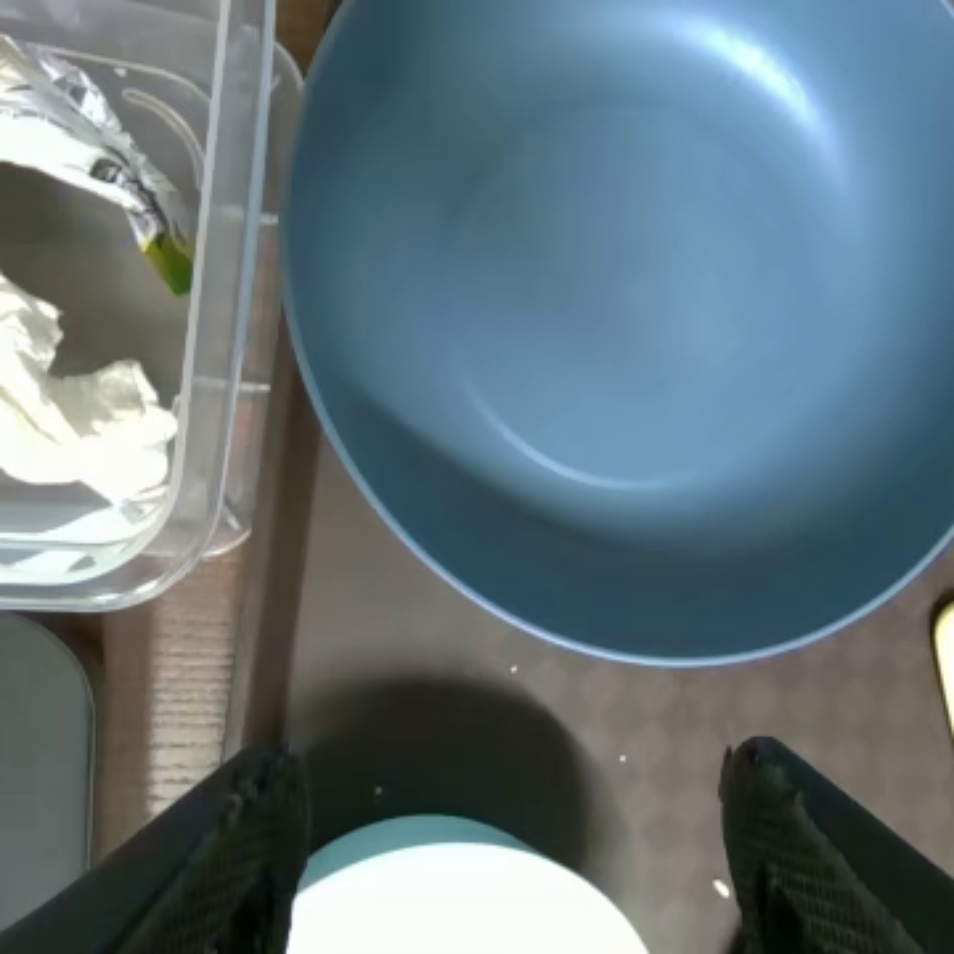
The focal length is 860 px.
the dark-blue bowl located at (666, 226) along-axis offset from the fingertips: 195 mm
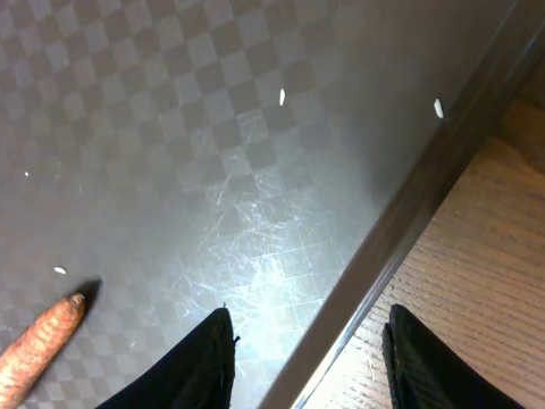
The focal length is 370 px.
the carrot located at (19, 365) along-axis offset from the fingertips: 74 mm
